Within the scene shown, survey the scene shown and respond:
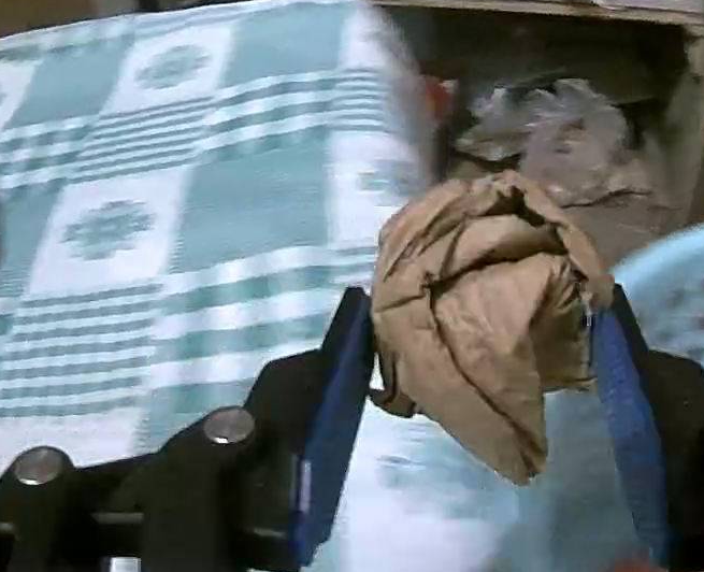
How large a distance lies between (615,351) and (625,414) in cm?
1.3

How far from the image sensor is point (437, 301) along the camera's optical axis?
0.111 m

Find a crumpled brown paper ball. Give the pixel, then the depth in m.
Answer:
(484, 295), 0.108 m

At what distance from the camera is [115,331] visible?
11.18 inches

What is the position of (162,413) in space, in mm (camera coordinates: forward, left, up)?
(253, 75, -52)

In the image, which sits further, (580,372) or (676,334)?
(676,334)

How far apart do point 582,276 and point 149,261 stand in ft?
0.796

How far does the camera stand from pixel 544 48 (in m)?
0.920

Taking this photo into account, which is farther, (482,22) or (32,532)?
(482,22)

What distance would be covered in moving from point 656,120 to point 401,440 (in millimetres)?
862

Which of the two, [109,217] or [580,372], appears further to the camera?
[109,217]

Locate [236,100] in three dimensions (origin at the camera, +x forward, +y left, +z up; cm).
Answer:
(38.7, 7.2, 10.9)

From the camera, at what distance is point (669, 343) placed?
278 mm

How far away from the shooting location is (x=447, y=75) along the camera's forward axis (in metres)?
0.964

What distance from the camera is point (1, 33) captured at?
0.769 meters

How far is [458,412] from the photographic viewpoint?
10.9 cm

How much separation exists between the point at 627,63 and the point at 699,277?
77.9 cm

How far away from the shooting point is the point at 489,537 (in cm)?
20.2
